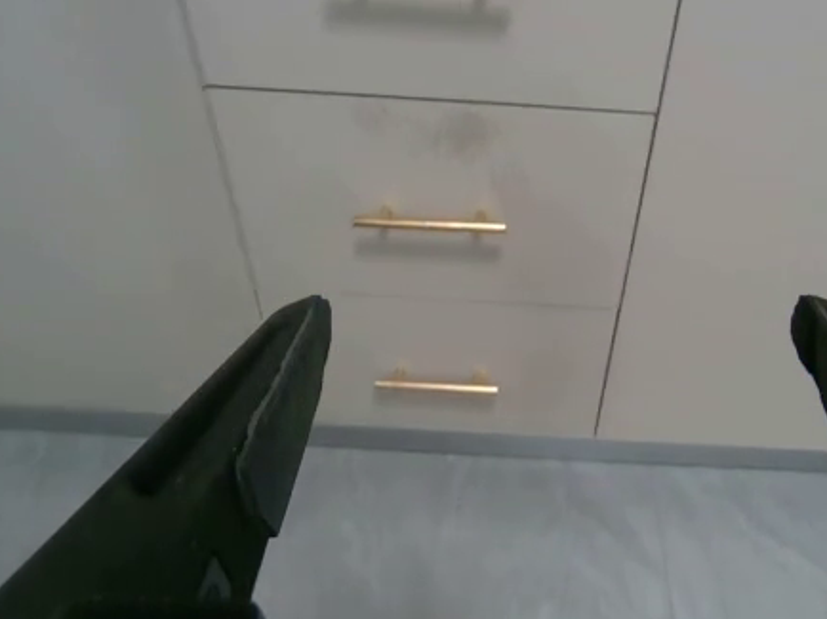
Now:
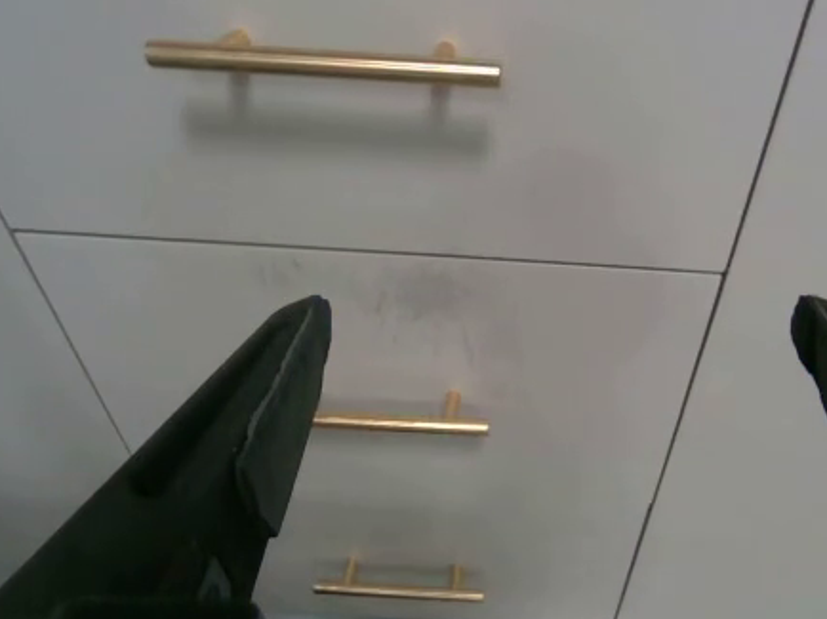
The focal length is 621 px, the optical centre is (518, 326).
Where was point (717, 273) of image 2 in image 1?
[651, 113]
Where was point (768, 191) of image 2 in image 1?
[673, 55]
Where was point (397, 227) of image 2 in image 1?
[449, 81]
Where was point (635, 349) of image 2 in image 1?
[599, 174]
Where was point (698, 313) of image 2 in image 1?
[638, 145]
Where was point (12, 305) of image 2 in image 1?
[201, 140]
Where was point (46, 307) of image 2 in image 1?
[222, 142]
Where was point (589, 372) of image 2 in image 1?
[570, 193]
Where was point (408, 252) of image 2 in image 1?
[455, 99]
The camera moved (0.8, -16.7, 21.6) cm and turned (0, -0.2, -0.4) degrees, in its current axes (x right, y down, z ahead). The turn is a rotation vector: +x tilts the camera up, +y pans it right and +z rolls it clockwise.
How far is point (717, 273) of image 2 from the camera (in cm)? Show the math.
Same point in image 1: (651, 113)
Lens distortion: small
Corrected for the turn = (651, 113) rotated by (0, 0.2, 0.4) degrees = (655, 114)
Disparity in y = 114 − 273 = -159 px
Pixels from centre = 114 − 326 = -212 px
Depth = (focal length × move down − pixels from centre × move ahead) / disparity = (621 × (-16.7) − (-212) × 21.6) / (-159) = (-10370.7 − (-4579.2)) / (-159) = -5791.5 / (-159) = 36.4 cm
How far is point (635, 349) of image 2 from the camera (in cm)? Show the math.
Same point in image 1: (599, 174)
Lens distortion: small
Corrected for the turn = (599, 174) rotated by (0, 0.2, 0.4) degrees = (602, 175)
Disparity in y = 175 − 349 = -174 px
Pixels from centre = 175 − 326 = -151 px
Depth = (focal length × move down − pixels from centre × move ahead) / disparity = (621 × (-16.7) − (-151) × 21.6) / (-174) = (-10370.7 − (-3261.6)) / (-174) = -7109.1 / (-174) = 40.9 cm
